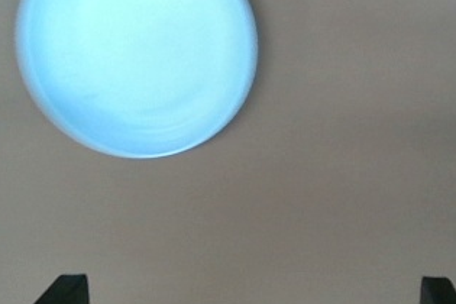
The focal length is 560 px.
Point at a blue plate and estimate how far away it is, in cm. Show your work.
Pixel: (135, 29)
Opposite edges: (16, 41), (256, 41)
Span in the image = 256 − 16 = 240 px
Physical span ≈ 20.4 cm
Distance = focal length × physical span ÷ span in the image = 560 × 20.4 ÷ 240 = 47.6 cm
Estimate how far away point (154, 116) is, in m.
0.507
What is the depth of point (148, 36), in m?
0.494
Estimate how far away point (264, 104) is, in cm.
51.7
